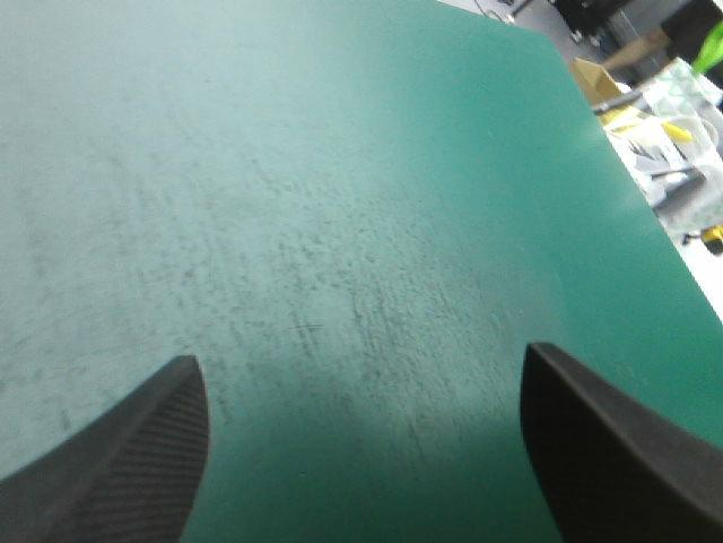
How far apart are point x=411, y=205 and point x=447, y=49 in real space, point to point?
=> 0.305 m.
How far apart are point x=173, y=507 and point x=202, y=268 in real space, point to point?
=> 0.260 m.
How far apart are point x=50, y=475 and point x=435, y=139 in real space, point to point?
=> 0.552 m.
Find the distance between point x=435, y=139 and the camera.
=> 0.594 m.
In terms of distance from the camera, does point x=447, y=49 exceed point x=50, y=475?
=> Yes.
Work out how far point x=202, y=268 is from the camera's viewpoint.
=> 0.351 m.
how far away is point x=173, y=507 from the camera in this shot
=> 0.101 m.
